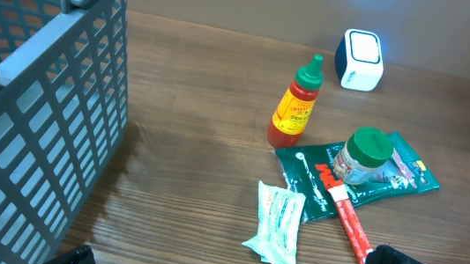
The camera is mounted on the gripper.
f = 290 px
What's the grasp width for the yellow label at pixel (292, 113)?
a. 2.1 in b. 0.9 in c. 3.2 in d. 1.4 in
a
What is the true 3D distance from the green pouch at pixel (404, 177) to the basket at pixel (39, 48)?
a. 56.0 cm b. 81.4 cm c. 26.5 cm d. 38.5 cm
a
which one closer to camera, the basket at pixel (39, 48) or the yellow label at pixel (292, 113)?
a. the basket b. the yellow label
a
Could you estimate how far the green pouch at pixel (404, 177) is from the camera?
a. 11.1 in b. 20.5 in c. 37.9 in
b
